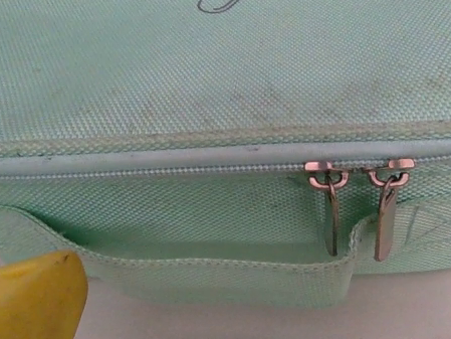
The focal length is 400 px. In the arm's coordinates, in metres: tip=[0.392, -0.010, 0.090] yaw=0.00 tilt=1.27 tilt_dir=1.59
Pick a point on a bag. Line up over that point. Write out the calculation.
Bag: at (274, 34)
Spot straight below the gripper: (281, 271)
Error right in the picture ~ 0.000 m
Error up in the picture ~ 0.087 m
Picture right, in the arm's axes = (cos(yaw), sin(yaw)) = (cos(0.00), sin(0.00)) = (1.000, 0.000)
Picture up, in the arm's axes = (-sin(yaw), cos(yaw)) = (0.000, 1.000)
Move = error right * picture right + error up * picture up = 0.000 * (1.000, 0.000) + 0.087 * (0.000, 1.000) = (0.000, 0.087) m
Goal = tip + move = (0.392, -0.010) + (0.000, 0.087) = (0.392, 0.077) m
Length of the move = sqrt(0.000**2 + 0.087**2) = 0.087 m
Already lined up (within 0.02 m)? 0.087 >= 0.02, so no
